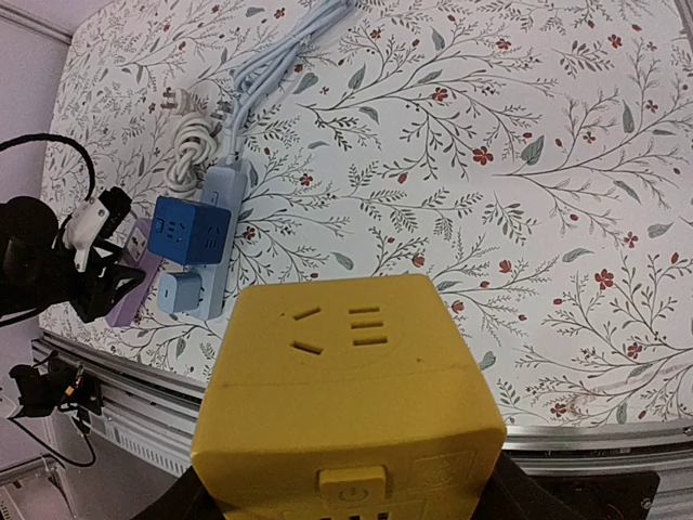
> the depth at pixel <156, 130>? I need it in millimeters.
Approximately 464 millimeters.
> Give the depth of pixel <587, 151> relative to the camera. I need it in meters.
Approximately 0.287 meters.
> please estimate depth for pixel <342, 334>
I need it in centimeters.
Approximately 8.3 centimeters.
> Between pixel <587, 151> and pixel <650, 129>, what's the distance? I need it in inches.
Approximately 3.1 inches.
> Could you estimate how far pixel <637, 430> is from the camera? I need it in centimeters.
Approximately 26.3 centimeters.
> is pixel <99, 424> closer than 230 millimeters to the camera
No.
